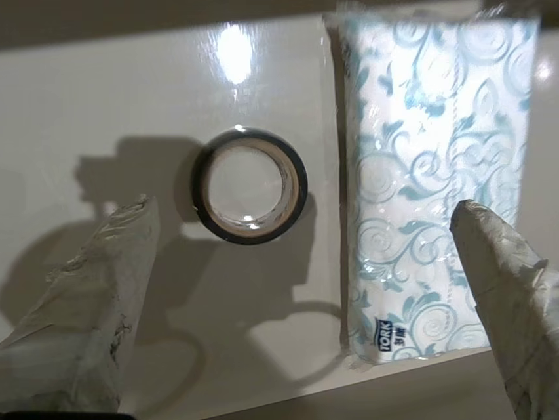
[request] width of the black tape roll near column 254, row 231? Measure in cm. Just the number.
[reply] 6.9
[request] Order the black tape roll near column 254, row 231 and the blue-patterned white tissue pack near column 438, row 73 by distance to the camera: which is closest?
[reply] blue-patterned white tissue pack
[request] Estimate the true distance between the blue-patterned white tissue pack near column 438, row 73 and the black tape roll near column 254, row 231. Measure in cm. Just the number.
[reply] 13.4
